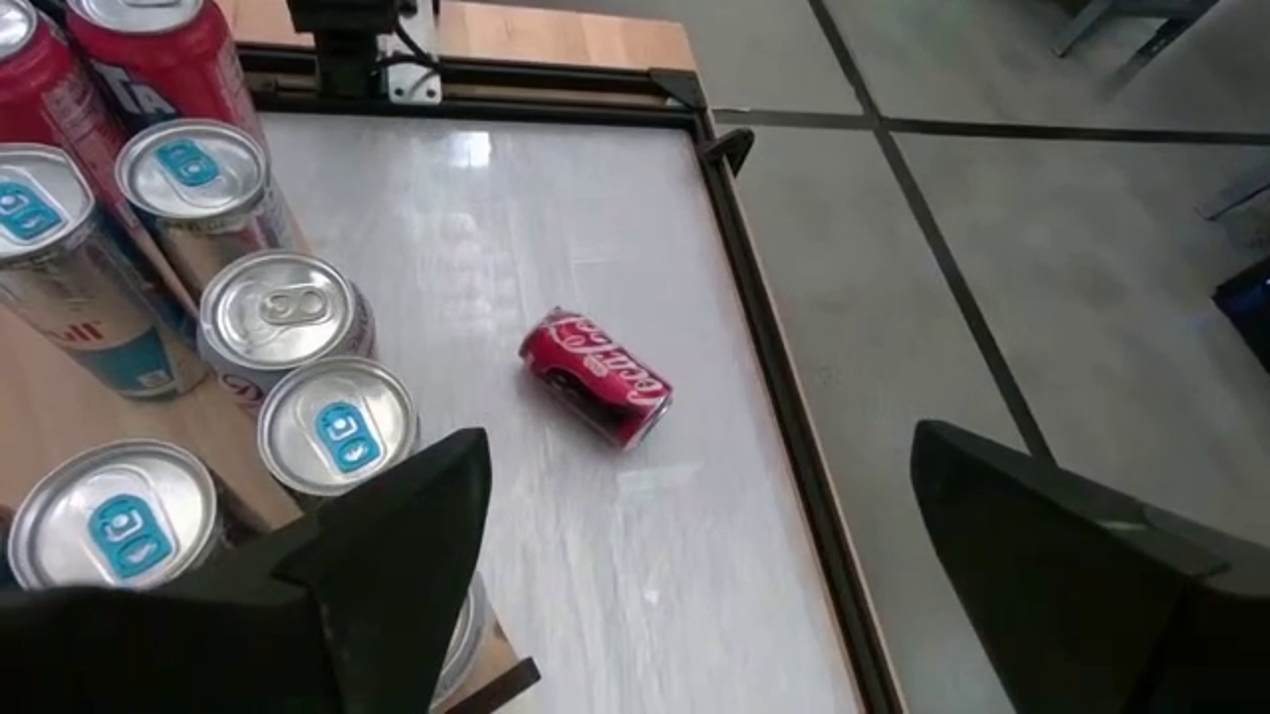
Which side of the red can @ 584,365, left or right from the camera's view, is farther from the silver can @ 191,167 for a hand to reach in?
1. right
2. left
1
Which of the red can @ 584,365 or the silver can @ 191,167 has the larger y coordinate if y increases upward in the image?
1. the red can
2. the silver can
2
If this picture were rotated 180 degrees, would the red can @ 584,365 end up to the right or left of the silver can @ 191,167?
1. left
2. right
1
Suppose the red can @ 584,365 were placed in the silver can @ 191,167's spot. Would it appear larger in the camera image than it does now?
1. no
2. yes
2
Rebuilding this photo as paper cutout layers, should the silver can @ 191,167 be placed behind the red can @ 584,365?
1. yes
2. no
2
